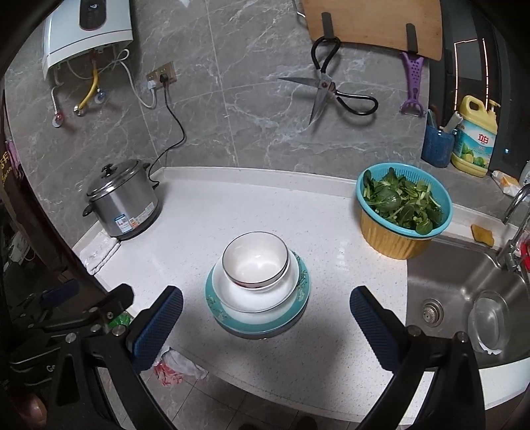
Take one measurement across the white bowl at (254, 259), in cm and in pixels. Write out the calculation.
True span: about 12.1 cm
Opposite edges: (222, 262), (288, 256)
Apparent span = sqrt((288 - 222)^2 + (262 - 256)^2) = 66 px
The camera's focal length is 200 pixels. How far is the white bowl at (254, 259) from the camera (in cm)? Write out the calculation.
Distance from the camera = focal length * true span / apparent span = 200 * 12.1 / 66 = 36.7 cm
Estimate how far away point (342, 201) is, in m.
0.61
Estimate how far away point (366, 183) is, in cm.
46.6
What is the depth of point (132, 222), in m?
0.58
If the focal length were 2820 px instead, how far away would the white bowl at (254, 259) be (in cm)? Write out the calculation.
Distance from the camera = focal length * true span / apparent span = 2820 * 12.1 / 66 = 517.0 cm
